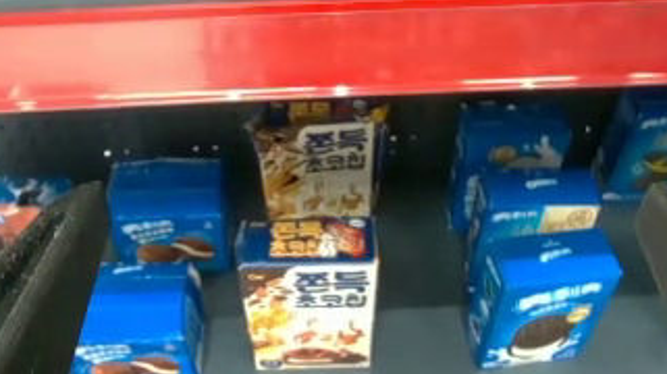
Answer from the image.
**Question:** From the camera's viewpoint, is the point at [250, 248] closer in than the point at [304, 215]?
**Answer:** Yes

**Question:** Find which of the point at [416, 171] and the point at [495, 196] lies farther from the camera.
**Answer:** point at [416, 171]

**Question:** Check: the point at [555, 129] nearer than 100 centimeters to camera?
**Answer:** Yes

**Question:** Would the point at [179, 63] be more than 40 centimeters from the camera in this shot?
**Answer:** No

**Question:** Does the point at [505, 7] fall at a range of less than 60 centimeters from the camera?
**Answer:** Yes

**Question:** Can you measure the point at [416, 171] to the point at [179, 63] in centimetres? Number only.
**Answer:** 50.3

